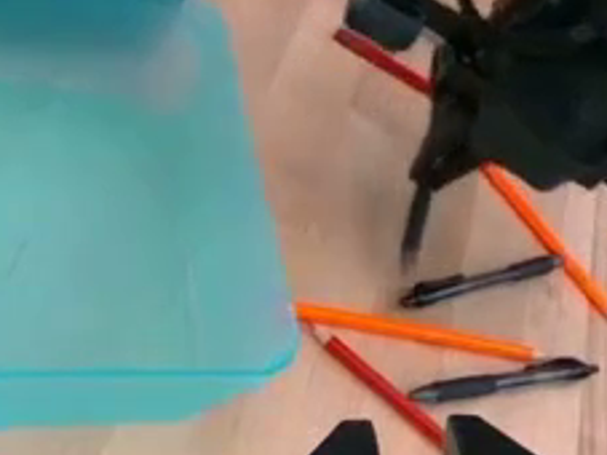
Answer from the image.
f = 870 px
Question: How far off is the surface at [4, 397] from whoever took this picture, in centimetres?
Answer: 28.8 centimetres

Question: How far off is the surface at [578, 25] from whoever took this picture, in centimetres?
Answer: 35.2 centimetres

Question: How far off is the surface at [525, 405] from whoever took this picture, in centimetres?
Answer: 46.6 centimetres

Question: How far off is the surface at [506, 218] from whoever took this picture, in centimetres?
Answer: 54.3 centimetres

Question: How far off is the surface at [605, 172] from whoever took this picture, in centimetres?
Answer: 37.9 centimetres

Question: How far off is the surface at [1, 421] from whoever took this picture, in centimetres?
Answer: 31.8 centimetres

